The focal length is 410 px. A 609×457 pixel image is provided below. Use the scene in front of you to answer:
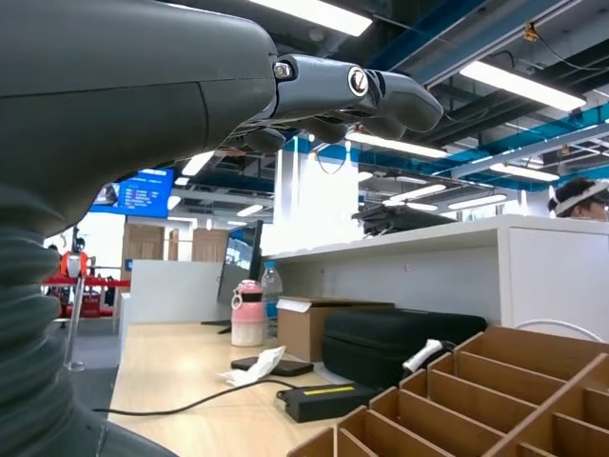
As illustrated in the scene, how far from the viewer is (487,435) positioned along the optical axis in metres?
0.199

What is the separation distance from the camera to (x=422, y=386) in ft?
0.904

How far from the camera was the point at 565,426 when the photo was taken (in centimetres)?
17.9

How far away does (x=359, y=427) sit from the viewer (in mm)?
255
